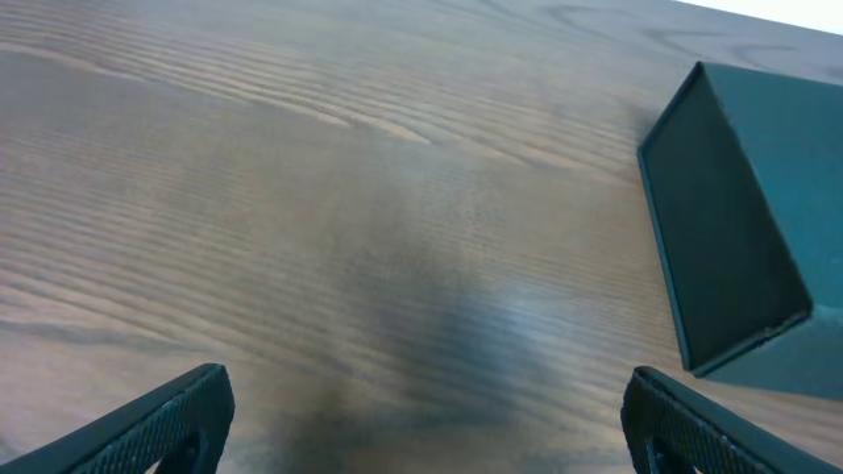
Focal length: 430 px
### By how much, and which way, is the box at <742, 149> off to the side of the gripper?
right: 16.6 centimeters

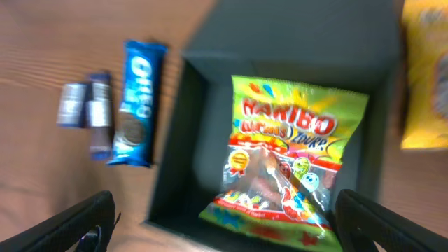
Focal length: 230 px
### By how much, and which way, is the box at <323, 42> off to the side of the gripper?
right: 9.1 centimeters

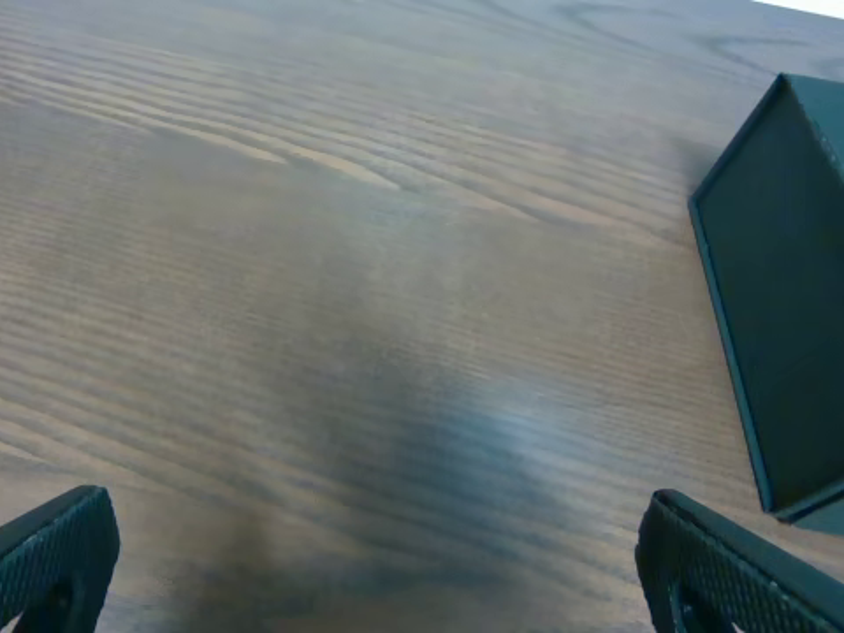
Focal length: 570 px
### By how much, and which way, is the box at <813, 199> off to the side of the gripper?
right: 17.5 centimeters

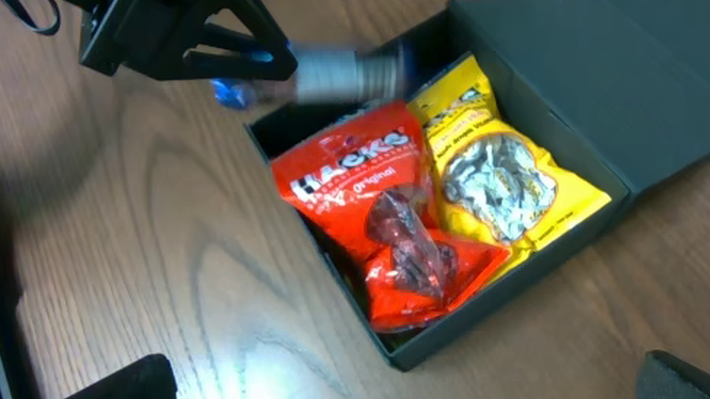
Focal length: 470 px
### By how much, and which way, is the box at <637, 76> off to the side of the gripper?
right: 18.8 centimeters

